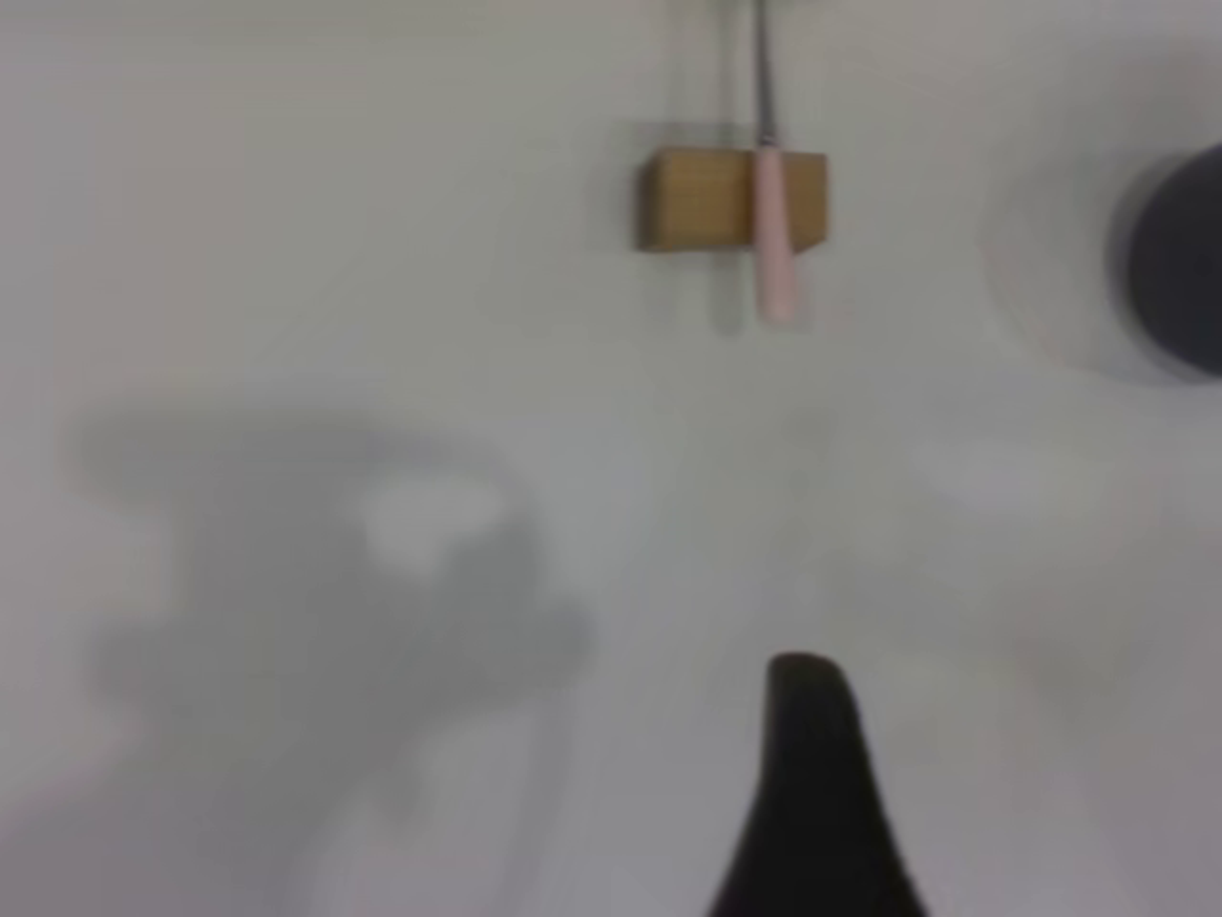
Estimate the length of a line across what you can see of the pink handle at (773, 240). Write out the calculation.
True size ≈ 6.2 cm
Opposite edges: (767, 145), (779, 323)
Apparent size = √((779 - 767)² + (323 - 145)²) = 178 px
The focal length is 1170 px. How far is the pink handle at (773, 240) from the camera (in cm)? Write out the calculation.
Depth = focal length × true size / apparent size = 1170 × 6.2 / 178 = 40.8 cm
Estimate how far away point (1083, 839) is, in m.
0.45
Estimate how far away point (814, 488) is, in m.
0.43
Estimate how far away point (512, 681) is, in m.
0.41
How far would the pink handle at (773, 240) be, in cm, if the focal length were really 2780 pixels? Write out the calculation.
Depth = focal length × true size / apparent size = 2780 × 6.2 / 178 = 96.8 cm
